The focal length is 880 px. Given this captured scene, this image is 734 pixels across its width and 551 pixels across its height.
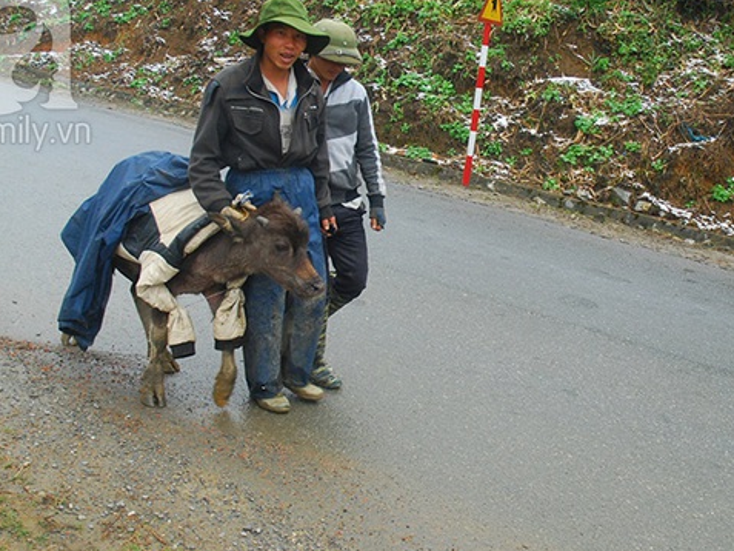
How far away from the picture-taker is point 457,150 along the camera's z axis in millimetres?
12005

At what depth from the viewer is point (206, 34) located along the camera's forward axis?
16.8m

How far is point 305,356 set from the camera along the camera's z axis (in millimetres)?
4921

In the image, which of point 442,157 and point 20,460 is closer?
point 20,460

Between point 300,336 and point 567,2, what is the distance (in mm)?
9899

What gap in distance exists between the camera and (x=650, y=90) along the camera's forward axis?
11.8m

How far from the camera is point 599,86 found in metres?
12.0

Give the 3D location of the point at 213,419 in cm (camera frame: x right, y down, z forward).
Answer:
(-82, 77, 469)

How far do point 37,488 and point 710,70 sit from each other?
10535 millimetres

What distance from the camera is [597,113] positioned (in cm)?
1157

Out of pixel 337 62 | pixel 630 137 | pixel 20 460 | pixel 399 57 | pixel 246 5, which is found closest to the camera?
pixel 20 460

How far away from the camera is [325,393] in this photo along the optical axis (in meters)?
5.19

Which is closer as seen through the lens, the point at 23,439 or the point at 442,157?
the point at 23,439

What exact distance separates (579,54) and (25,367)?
972 cm

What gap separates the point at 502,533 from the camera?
394cm

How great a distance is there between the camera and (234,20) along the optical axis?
1687cm

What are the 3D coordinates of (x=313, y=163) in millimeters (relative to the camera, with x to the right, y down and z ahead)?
(-287, -595, 4693)

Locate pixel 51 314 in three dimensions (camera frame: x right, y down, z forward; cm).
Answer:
(-212, 26, 594)

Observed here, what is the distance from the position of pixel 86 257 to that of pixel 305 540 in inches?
81.0

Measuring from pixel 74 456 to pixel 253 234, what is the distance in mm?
1342

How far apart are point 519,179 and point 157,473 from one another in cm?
810

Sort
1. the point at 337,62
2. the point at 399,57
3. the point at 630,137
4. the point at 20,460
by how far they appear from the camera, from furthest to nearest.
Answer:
1. the point at 399,57
2. the point at 630,137
3. the point at 337,62
4. the point at 20,460

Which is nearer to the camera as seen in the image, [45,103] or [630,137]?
[630,137]
